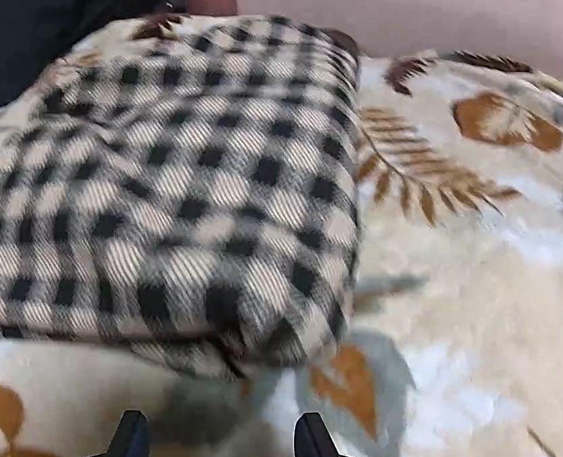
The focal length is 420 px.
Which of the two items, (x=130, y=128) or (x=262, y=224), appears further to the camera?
(x=130, y=128)

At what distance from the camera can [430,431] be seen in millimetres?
149

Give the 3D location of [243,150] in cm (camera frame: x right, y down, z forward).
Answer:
(-1.7, -3.6, 18.9)

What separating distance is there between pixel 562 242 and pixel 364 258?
0.160 m

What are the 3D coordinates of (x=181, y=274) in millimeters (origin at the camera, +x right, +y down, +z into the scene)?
(-32, 15, 130)

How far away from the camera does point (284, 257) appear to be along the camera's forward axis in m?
0.150

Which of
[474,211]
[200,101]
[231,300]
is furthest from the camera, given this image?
[474,211]

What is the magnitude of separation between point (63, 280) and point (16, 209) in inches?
1.94

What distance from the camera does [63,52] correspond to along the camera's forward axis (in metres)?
0.488

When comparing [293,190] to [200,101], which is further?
[200,101]

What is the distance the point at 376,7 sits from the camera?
0.521 metres

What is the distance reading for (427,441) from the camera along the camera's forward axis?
14.6 centimetres

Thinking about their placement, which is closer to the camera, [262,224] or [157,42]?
[262,224]

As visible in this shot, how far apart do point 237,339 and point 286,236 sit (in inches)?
1.97

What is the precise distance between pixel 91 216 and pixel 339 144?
0.124 m

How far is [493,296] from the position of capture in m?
0.206

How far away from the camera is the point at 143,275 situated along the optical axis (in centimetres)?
13.2

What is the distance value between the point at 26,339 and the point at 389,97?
37.9cm

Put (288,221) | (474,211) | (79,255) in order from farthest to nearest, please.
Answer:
(474,211), (288,221), (79,255)

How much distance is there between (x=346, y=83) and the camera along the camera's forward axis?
269mm

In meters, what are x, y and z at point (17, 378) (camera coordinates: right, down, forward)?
(-0.121, 0.065, 0.153)

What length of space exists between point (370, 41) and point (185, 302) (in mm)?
539

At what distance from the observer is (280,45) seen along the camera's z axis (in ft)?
1.069
